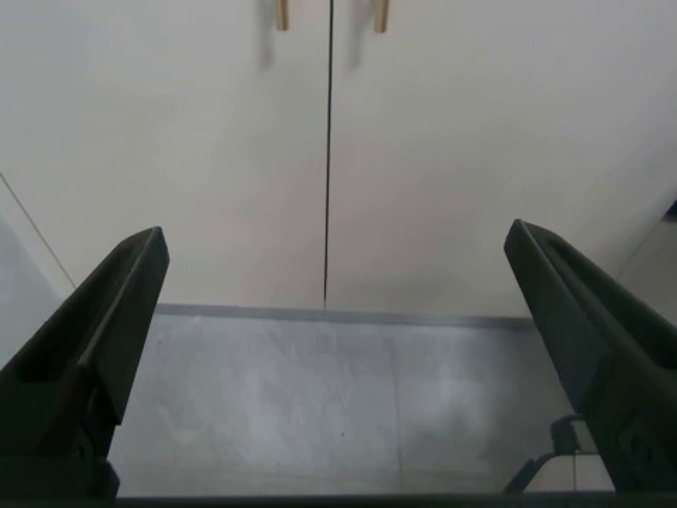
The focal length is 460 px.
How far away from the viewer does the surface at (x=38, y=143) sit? About 50.2 cm
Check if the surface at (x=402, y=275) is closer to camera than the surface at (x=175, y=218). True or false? False
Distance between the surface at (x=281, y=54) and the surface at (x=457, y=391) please About 63.5 cm
